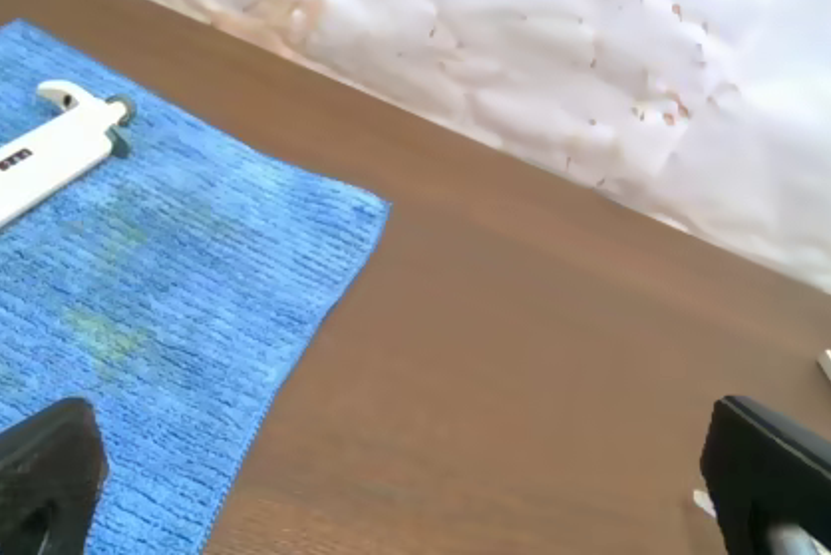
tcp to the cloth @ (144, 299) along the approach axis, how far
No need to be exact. approximately 0.18 metres
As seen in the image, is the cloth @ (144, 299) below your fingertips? no
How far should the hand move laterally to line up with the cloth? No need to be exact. left 0.13 metres
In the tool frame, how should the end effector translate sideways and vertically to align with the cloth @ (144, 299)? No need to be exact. left 0.13 metres; down 0.11 metres
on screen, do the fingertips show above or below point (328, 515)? above
